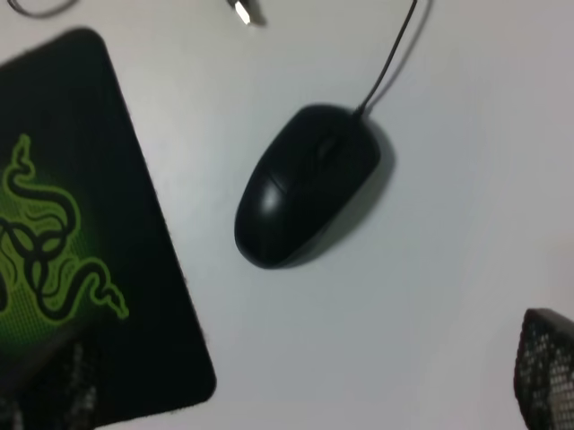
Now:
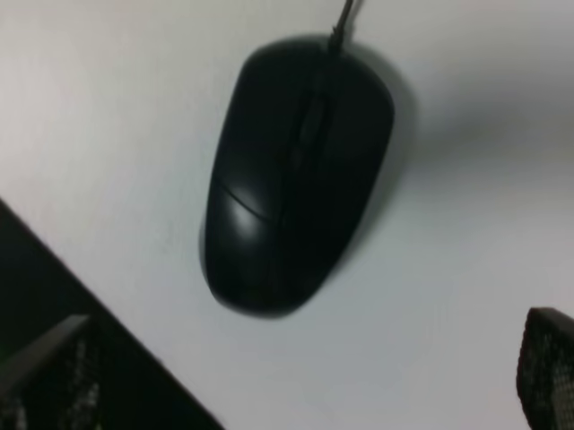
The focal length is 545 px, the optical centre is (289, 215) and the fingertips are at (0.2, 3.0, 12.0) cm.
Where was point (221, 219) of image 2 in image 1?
[256, 190]
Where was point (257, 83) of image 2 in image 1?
[301, 121]
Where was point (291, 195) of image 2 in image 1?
[299, 182]
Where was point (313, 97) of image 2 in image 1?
[332, 135]
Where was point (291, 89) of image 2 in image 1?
[319, 127]
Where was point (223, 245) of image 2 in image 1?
[253, 206]
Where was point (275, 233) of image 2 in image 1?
[283, 201]
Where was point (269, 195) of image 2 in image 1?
[287, 179]
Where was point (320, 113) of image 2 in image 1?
[332, 143]
